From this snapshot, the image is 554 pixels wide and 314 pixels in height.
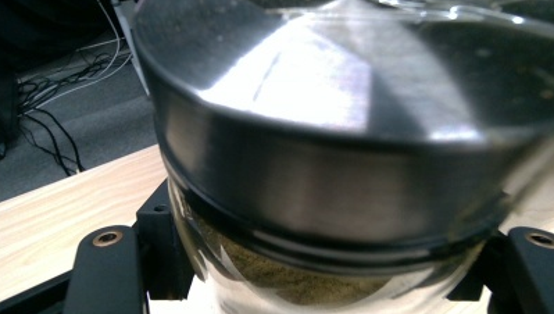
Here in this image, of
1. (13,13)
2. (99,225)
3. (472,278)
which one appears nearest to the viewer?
(472,278)

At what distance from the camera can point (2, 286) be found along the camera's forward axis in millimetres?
300

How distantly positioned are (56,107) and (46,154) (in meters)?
0.38

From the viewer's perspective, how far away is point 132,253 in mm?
63

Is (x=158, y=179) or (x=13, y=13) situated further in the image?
(x=13, y=13)

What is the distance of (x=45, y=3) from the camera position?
156.3cm

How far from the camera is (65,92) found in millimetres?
1665

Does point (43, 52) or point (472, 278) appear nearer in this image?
point (472, 278)

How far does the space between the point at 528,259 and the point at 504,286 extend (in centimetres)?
1.1

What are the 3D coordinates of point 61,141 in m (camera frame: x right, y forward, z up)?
(-0.991, 1.376, 0.074)

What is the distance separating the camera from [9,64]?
5.413ft

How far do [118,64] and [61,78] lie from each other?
1.070 ft

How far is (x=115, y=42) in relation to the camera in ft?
6.11

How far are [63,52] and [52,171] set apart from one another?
35.27 inches

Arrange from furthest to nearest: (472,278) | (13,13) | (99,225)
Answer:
(13,13), (99,225), (472,278)

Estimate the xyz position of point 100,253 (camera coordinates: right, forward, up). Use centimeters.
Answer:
(-3.7, 6.2, -2.0)

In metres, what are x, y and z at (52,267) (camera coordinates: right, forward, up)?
(-0.236, 0.315, -0.116)

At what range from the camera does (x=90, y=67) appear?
5.990 feet

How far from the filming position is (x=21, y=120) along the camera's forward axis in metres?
1.50

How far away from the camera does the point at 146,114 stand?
4.891 feet

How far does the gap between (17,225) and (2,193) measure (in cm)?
112.4

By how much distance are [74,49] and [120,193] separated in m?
1.83

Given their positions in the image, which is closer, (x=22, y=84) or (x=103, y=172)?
(x=103, y=172)
